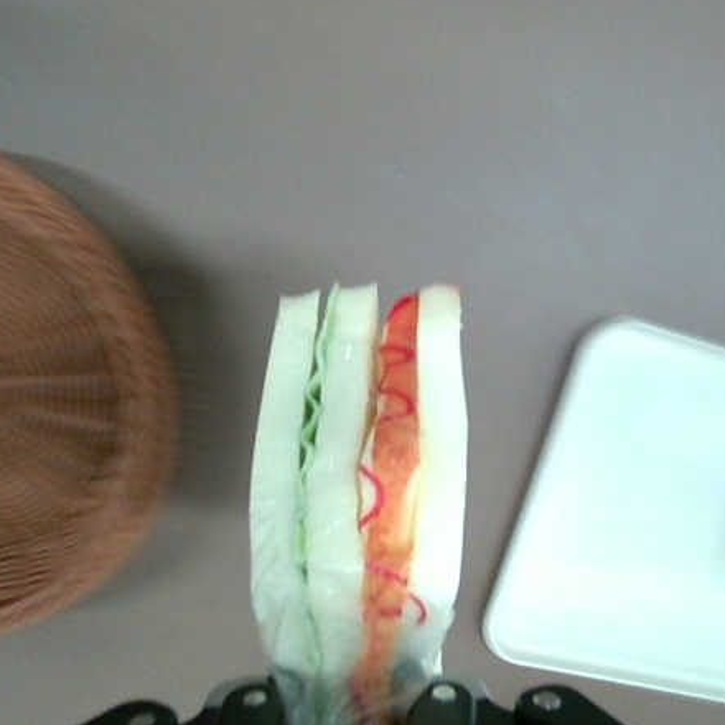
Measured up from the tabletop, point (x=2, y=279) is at 1.6 cm.
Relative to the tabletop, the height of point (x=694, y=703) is 0.0 cm.
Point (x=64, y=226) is 5.6 cm above the tabletop.
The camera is 40.7 cm above the tabletop.
